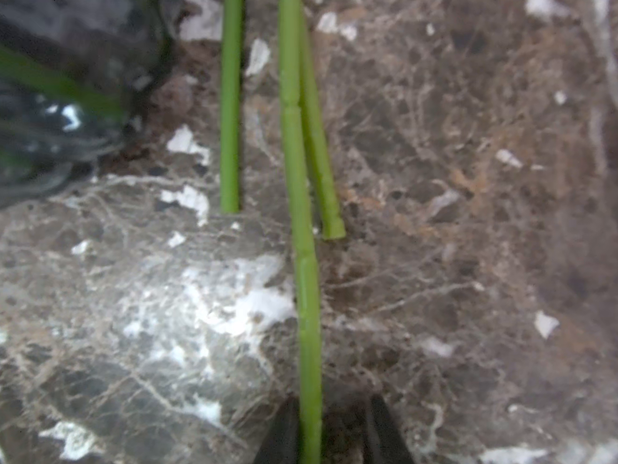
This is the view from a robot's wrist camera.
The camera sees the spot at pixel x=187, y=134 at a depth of 3.6 inches.
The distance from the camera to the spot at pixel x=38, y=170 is 3.0 inches.
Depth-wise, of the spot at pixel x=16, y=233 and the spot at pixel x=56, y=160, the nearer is the spot at pixel x=56, y=160.
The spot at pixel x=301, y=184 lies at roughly 3.4 inches from the camera.
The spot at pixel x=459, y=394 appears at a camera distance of 3.7 inches.
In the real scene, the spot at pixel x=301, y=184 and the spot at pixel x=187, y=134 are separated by 1.4 inches, point to point.
